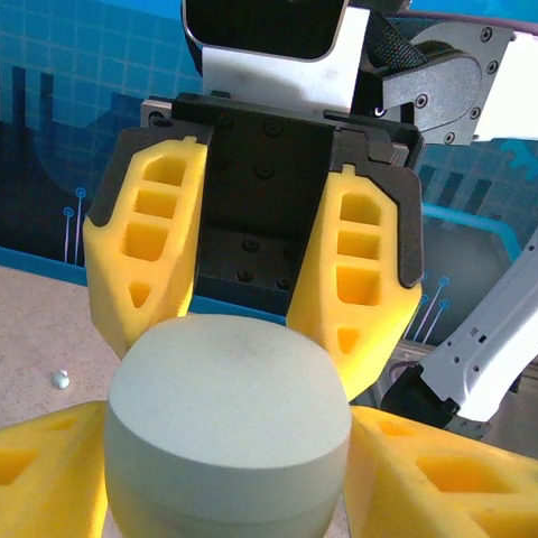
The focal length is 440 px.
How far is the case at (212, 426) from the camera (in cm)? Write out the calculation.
Actual size ≈ 3.5 cm
Opposite edges: (104, 426), (350, 426)
Apparent size = 350 - 104 = 246 px
Depth = focal length × actual size / apparent size = 440 × 3.5 / 246 = 6.3 cm
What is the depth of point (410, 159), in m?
0.15
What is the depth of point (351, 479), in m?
0.08
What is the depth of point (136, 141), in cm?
12.1
